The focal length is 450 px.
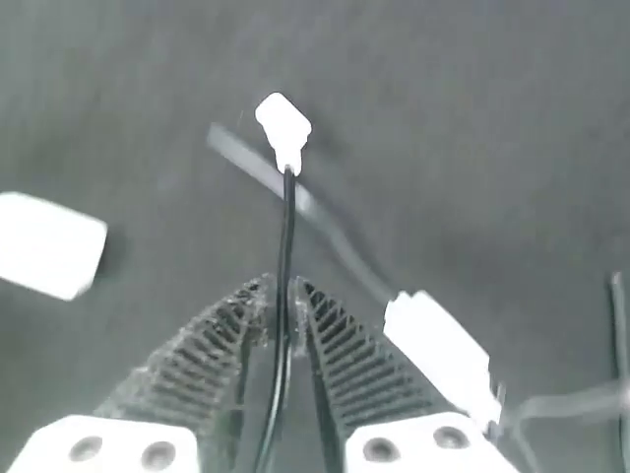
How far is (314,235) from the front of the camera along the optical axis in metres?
0.228

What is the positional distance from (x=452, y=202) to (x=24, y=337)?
233 mm

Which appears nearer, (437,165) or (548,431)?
(437,165)

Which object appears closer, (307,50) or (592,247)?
(307,50)

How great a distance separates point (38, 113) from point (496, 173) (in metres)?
0.222

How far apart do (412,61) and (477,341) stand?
151 mm

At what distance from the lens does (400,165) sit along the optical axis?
0.729 ft

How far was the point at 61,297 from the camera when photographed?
0.755 feet

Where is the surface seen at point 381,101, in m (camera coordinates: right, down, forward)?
(0.035, -0.061, 0.215)

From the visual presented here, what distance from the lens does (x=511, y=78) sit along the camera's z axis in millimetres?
216

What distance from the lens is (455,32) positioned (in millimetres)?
210

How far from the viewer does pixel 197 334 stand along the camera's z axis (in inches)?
3.99

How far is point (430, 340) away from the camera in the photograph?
240 mm

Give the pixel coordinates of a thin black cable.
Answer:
(286, 222)

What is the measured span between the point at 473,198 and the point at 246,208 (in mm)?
115

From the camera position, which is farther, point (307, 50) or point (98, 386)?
point (98, 386)

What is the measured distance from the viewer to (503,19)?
0.688 ft

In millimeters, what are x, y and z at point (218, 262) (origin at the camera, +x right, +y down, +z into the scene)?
(-47, 17, 230)
